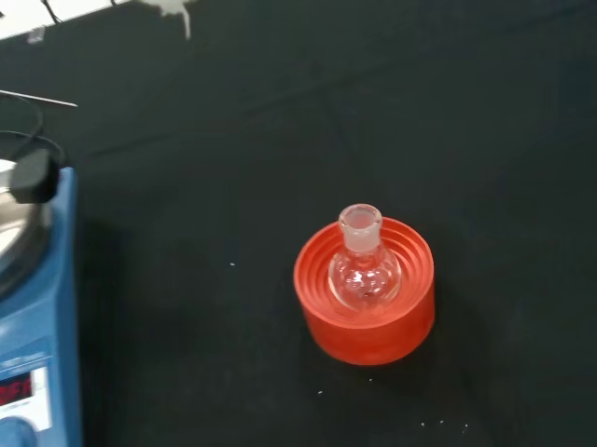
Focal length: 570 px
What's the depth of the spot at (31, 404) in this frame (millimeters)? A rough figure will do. About 369 mm
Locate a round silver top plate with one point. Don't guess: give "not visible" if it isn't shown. (9, 223)
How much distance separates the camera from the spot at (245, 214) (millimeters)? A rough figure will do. About 508 mm
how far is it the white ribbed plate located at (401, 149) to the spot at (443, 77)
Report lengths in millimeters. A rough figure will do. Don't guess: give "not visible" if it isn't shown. not visible
